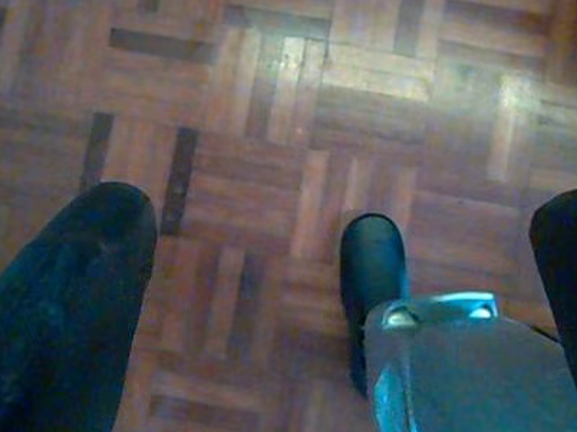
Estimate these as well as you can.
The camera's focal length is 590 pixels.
Point (503, 26) is how far from the camera? 642 mm
camera to point (180, 109) distance pls 660 mm
In terms of distance from the camera, by what margin does point (561, 134) exceed point (91, 207)? 556 mm
distance camera point (468, 249) 653 mm
If I'm looking through this camera, how far away is point (448, 213)? 652 mm
Estimate the camera's range to point (15, 356). 59 mm
